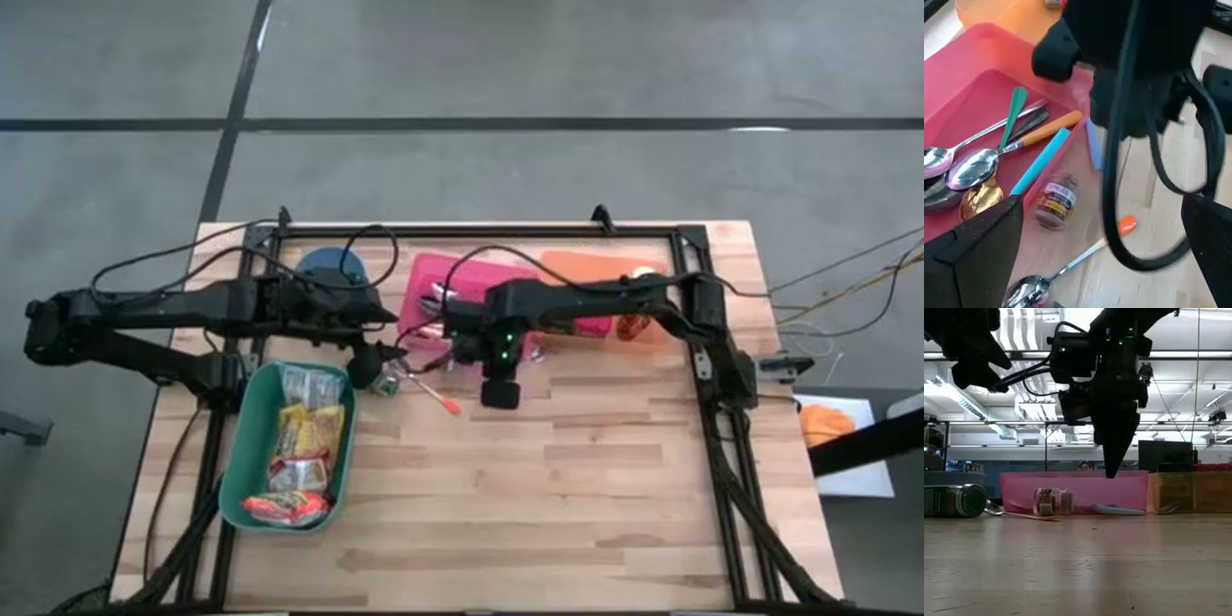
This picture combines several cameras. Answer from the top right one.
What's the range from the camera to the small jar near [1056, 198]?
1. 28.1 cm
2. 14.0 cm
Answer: 1
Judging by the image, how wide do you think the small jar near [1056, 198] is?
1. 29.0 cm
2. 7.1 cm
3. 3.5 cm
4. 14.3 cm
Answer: 3
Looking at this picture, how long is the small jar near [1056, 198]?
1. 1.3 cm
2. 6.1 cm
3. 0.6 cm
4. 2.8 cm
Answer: 2
